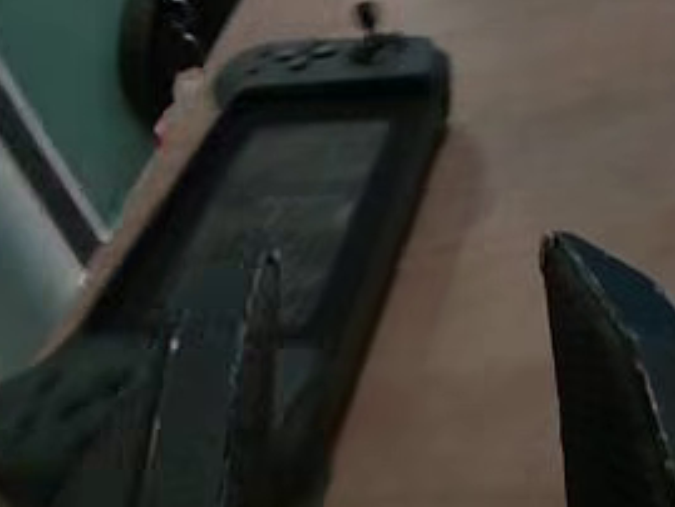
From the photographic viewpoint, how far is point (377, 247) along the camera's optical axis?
0.974ft

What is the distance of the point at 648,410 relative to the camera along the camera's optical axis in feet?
0.257

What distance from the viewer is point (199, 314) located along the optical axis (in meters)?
0.090

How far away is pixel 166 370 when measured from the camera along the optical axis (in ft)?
0.272

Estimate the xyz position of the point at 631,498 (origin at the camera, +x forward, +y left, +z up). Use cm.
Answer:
(7.9, -2.2, -1.8)

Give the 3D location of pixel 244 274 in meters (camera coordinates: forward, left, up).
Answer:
(0.097, 0.009, -0.002)

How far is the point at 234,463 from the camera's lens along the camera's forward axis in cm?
7.7

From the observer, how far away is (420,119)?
345 mm

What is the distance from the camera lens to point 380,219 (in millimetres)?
307

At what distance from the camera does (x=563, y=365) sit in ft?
0.329

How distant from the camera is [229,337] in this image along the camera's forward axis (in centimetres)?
8.7
